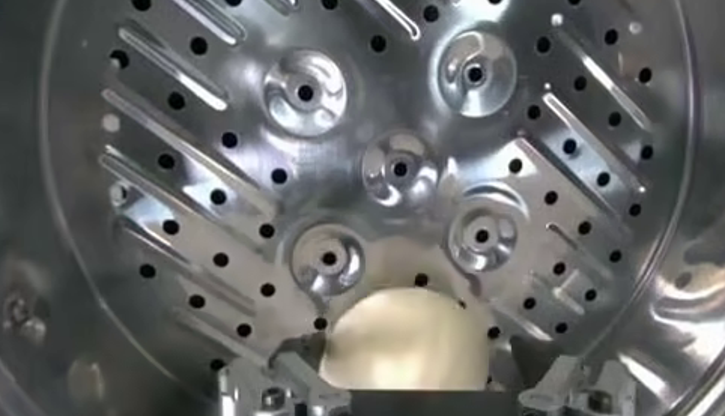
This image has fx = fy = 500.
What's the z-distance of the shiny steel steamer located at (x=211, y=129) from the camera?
208 millimeters
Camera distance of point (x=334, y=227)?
223 millimeters
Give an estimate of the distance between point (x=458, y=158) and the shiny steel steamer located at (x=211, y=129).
106 millimeters
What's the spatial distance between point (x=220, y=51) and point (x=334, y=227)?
85 millimeters
